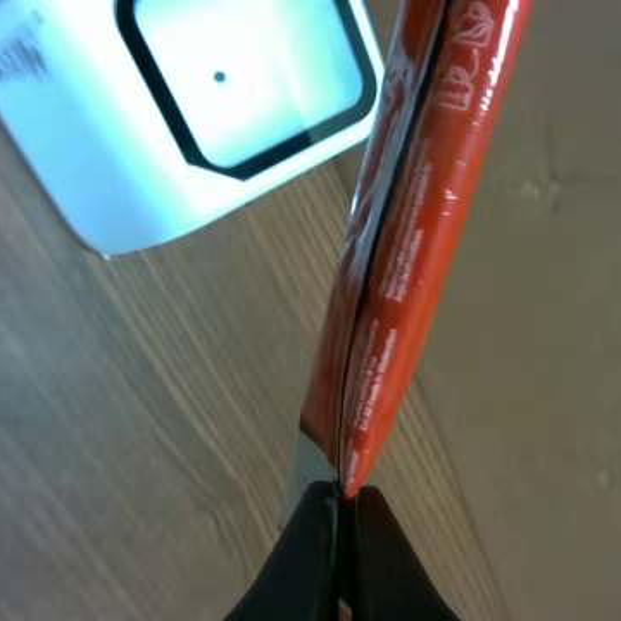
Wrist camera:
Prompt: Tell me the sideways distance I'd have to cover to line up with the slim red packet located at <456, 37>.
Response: 1.4 cm right

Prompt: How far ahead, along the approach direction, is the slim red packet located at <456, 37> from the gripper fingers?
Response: approx. 1.0 cm

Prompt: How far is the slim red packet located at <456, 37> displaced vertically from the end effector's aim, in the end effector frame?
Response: 7.3 cm up

